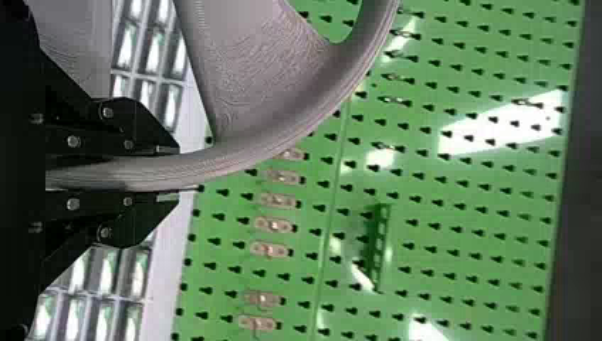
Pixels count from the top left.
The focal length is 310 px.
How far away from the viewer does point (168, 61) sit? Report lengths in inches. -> 18.7 inches
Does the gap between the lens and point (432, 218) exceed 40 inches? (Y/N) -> N
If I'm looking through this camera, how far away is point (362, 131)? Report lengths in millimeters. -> 645 millimeters
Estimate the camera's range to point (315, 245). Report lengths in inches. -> 24.8 inches
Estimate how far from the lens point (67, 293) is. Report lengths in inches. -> 17.6 inches
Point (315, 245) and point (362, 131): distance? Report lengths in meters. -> 0.256 meters
